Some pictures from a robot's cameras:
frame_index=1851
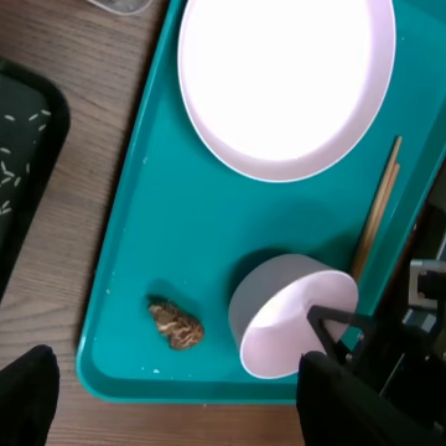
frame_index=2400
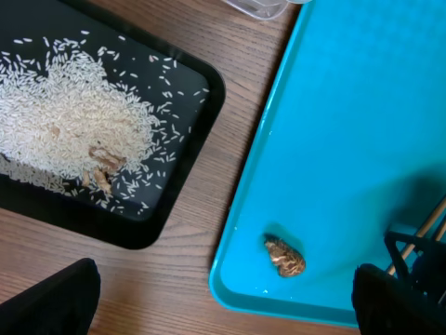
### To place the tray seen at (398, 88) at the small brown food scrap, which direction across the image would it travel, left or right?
Left

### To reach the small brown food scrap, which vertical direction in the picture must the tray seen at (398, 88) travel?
Down

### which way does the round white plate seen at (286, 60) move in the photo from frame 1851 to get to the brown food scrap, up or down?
Down

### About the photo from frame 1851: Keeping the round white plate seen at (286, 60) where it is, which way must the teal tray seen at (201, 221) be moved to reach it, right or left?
Right

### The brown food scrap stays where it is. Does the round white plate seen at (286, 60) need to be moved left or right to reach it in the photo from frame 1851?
Left

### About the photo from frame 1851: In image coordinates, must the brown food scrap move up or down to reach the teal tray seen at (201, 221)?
Up

